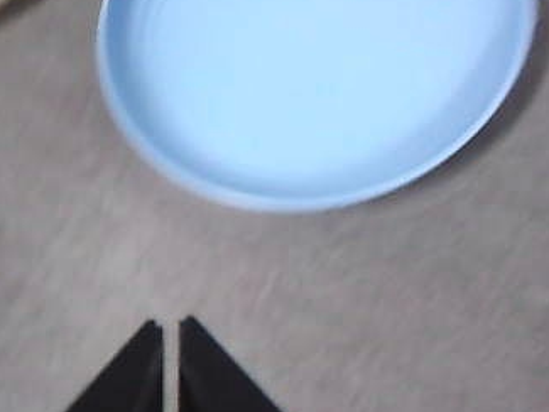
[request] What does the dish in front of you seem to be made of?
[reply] Probably plastic
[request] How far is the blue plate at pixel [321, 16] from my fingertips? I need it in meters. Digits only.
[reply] 0.281
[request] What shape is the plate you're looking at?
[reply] Round, with a raised rim
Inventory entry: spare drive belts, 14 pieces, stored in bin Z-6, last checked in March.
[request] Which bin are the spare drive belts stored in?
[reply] Bin Z-6
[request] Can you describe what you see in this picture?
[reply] A light blue plate rests on a mottled grey-brown surface, with two dark gripper fingertips showing at the bottom of the view.
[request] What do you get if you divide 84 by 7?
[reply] Dividing 84 by 7 gives 12.
